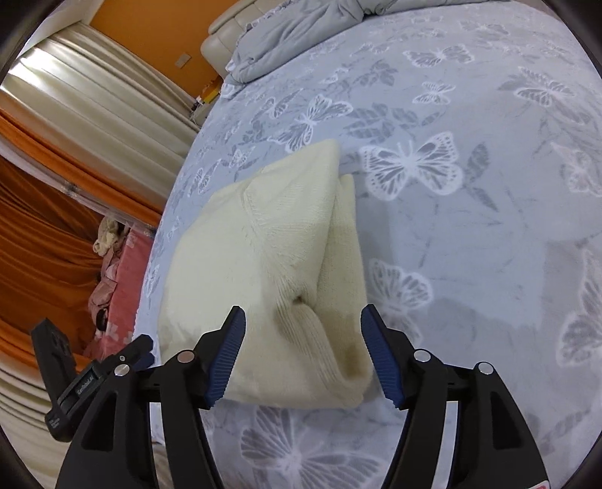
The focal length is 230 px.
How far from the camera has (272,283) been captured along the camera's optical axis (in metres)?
0.156

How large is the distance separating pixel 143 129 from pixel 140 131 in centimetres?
5.6

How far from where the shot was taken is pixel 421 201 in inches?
7.47

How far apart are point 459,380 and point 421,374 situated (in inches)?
0.74

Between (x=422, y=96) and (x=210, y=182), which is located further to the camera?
(x=210, y=182)

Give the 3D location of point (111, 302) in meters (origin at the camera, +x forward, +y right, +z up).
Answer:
(0.971, -1.074, -0.280)

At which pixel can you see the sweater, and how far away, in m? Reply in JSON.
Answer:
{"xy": [263, 245], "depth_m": 0.179}

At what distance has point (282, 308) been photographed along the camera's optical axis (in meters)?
0.146

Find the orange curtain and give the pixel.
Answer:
(57, 245)

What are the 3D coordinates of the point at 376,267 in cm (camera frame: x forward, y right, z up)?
(19.3, 6.4, -1.2)

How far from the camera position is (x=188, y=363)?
7.0cm

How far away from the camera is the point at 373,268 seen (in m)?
0.195

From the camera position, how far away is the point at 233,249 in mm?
199

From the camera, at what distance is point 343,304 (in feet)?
0.532

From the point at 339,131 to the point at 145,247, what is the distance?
1407mm

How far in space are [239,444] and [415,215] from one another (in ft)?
0.990

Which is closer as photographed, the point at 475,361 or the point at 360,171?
the point at 475,361

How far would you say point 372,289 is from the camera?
18.8 centimetres

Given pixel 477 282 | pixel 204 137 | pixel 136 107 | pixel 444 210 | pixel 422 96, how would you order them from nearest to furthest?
pixel 477 282 < pixel 444 210 < pixel 422 96 < pixel 204 137 < pixel 136 107
